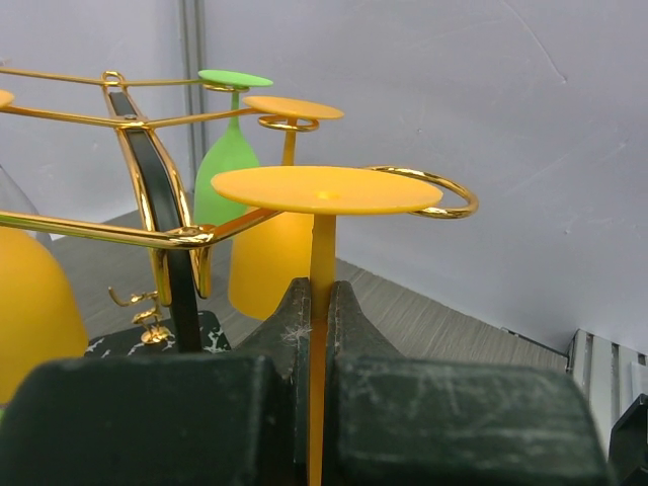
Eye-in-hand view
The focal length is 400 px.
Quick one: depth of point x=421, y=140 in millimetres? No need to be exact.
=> About 559 millimeters
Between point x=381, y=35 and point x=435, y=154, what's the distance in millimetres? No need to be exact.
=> About 177 millimeters
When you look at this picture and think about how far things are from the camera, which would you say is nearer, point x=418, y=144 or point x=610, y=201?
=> Point x=610, y=201
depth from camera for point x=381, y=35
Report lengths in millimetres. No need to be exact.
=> About 535 millimeters
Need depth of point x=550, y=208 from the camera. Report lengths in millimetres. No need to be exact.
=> About 502 millimeters
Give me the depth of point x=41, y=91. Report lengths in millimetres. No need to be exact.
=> About 545 millimeters
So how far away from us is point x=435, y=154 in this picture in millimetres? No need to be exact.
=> About 556 millimeters
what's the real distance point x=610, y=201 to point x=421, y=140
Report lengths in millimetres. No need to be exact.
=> About 242 millimeters
